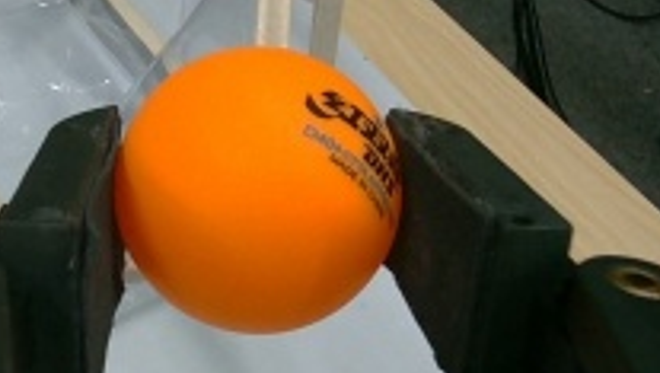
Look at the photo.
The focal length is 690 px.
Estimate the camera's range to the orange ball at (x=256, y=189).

Depth: 8.0 centimetres.

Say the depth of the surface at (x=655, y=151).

The surface at (x=655, y=151) sits about 136.6 centimetres away.

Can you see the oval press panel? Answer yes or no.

No.

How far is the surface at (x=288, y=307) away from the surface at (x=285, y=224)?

Close to 1.2 centimetres.

